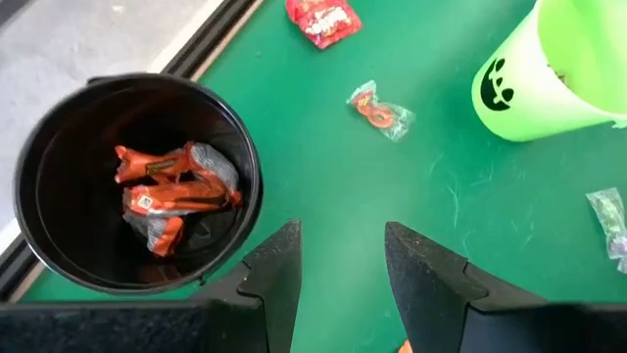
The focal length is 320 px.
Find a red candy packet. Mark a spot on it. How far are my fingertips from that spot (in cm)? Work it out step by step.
Where the fingertips would meet: at (345, 235), depth ≈ 11.0 cm
Red candy packet: at (327, 20), depth ≈ 36.8 cm
Ahead = object depth - fingertip depth = 36.8 - 11.0 = 25.8 cm
Right of the fingertips ≈ 0.3 cm
Down from the fingertips ≈ -20.5 cm
Distance = √(ahead² + right² + down²) = √(25.8² + 0.3² + (-20.5)²) = 33.0 cm
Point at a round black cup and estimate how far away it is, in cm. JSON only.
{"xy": [149, 112], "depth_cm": 25.4}
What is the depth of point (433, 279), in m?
0.071
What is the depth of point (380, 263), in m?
0.330
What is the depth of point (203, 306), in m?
0.035
